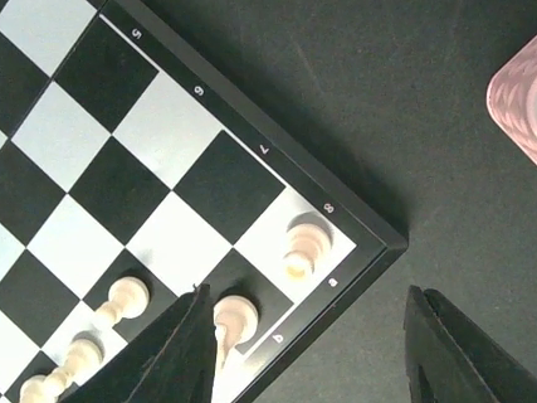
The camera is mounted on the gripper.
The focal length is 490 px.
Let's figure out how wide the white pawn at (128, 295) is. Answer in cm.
1.3
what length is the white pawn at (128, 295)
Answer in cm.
2.1
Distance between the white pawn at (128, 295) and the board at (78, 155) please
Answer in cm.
5.7
